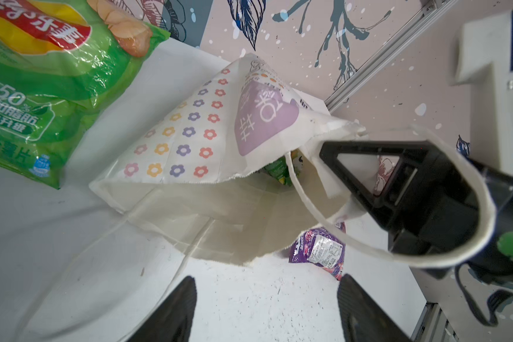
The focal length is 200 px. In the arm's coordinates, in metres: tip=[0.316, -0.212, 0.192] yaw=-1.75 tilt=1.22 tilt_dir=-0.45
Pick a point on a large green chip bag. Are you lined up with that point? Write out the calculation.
Large green chip bag: pixel (65, 60)
Where the gripper would land if lowered vertically: (163, 314)
Offset right in the picture ≈ -0.166 m
Offset up in the picture ≈ 0.184 m
Picture right, in the arm's axes = (cos(yaw), sin(yaw)) = (cos(-1.75), sin(-1.75)) = (-0.178, -0.984)
Picture up, in the arm's axes = (-sin(yaw), cos(yaw)) = (0.984, -0.178)
Move = offset right × picture right + offset up × picture up = -0.166 × (-0.178, -0.984) + 0.184 × (0.984, -0.178) = (0.211, 0.131) m
New position = tip + move = (0.316, -0.212) + (0.211, 0.131) = (0.527, -0.081) m
Length of the move = √(0.211² + 0.131²) = 0.248 m
Lined up (within 0.02 m)? 0.248 ≥ 0.02, so no
